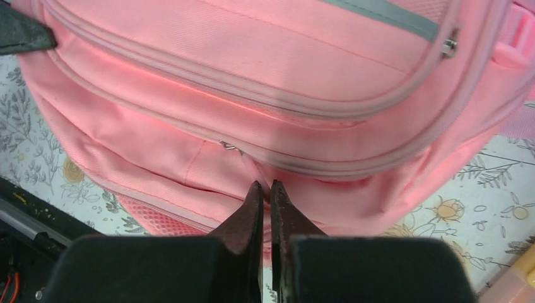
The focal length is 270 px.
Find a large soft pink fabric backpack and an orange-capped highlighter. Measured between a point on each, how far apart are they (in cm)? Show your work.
Large soft pink fabric backpack: at (340, 97), depth ≈ 13.6 cm
Orange-capped highlighter: at (513, 288), depth ≈ 19.0 cm
Gap in the image plane ≈ 18.3 cm
Depth gap = 19.0 − 13.6 = 5.4 cm
Distance = √(gap in the image plane² + depth gap²) = √(18.3² + 5.4²) = 19.1 cm
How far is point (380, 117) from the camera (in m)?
0.137
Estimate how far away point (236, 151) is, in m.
0.156
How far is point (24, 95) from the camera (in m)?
0.372
